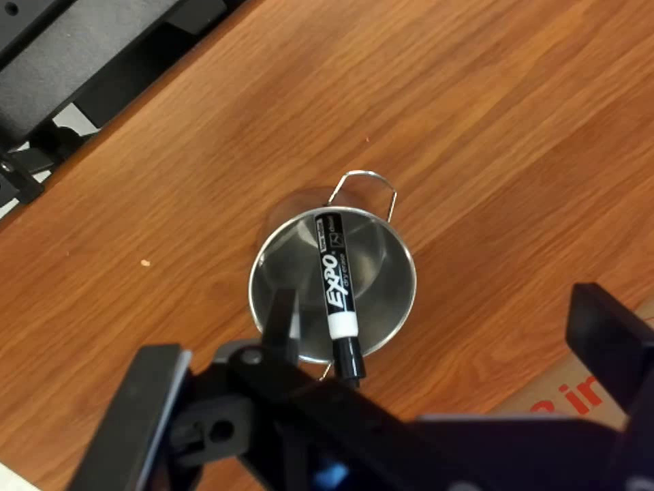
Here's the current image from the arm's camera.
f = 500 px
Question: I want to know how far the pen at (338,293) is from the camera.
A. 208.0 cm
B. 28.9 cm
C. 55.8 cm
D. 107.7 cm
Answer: B

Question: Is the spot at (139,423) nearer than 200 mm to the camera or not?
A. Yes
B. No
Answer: A

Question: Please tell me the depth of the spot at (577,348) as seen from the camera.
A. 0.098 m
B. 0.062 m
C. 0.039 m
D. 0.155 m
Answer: D

